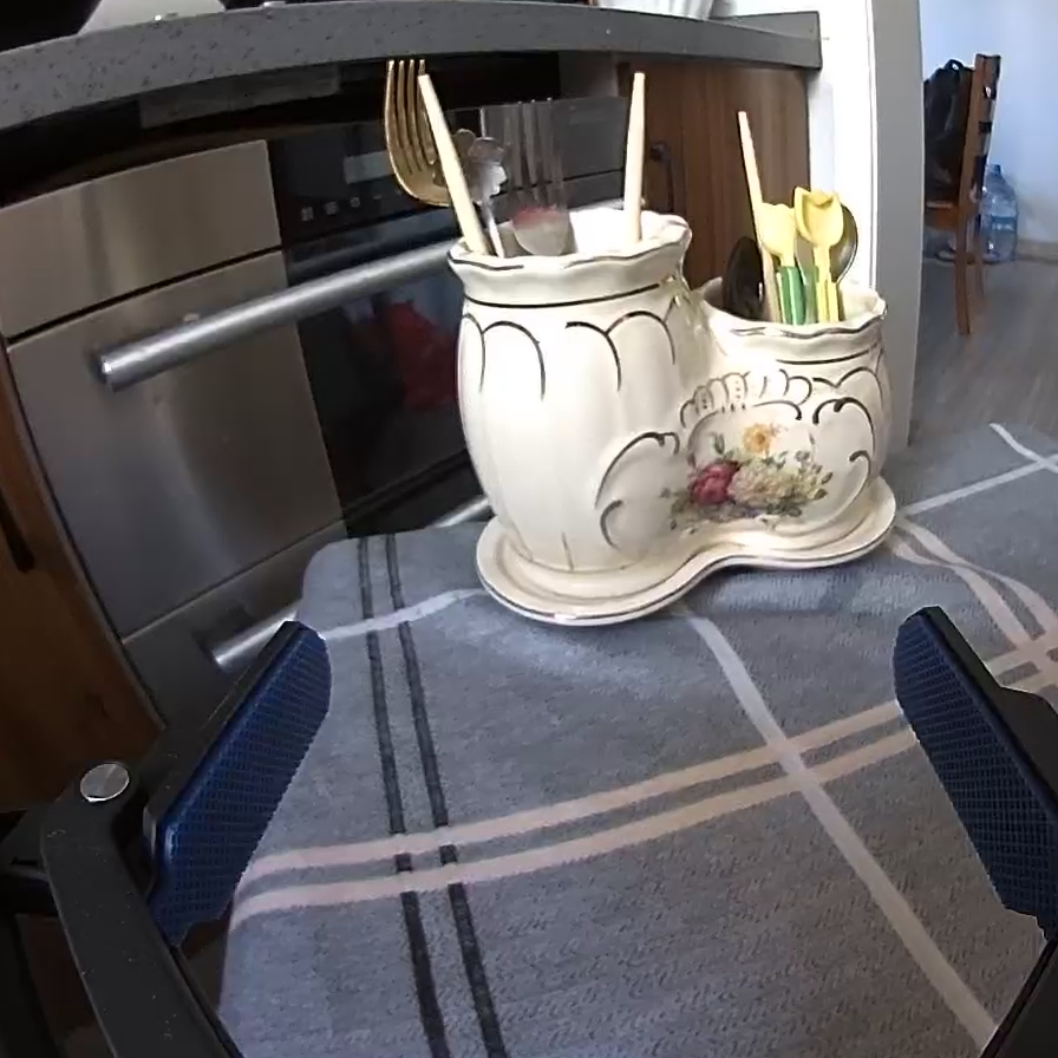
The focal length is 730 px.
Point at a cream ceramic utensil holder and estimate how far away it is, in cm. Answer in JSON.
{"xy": [657, 441], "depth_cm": 24.1}
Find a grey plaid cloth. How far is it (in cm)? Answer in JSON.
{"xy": [657, 900], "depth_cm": 17.5}
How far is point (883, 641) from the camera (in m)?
0.26
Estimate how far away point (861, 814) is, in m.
0.19
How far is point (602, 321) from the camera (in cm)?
22.6
